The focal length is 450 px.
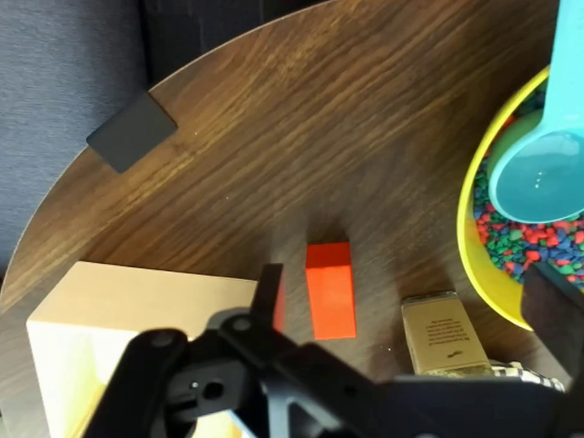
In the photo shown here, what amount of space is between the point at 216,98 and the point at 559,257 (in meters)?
0.217

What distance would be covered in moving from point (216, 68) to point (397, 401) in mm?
215

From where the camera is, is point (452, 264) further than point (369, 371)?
No

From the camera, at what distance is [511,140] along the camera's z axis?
0.199 metres

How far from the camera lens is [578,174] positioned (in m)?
0.214

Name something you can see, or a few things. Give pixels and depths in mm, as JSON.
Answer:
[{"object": "teal scoop", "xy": [556, 170], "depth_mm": 218}]

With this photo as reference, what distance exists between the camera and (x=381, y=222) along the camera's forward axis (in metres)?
0.291

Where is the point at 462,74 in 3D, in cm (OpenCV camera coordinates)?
(9.5, -8.1, 24.4)

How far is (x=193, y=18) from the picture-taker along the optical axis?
1.178 m

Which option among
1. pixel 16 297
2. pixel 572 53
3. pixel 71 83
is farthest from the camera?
pixel 71 83

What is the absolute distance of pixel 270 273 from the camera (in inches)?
5.71

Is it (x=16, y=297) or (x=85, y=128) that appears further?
(x=85, y=128)

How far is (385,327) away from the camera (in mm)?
335

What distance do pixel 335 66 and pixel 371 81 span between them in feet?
0.072

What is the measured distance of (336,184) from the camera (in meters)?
0.280

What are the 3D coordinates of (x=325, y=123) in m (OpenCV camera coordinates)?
(0.020, -0.056, 0.261)

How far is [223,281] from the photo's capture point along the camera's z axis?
0.314m

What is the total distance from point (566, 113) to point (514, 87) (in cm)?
6.8
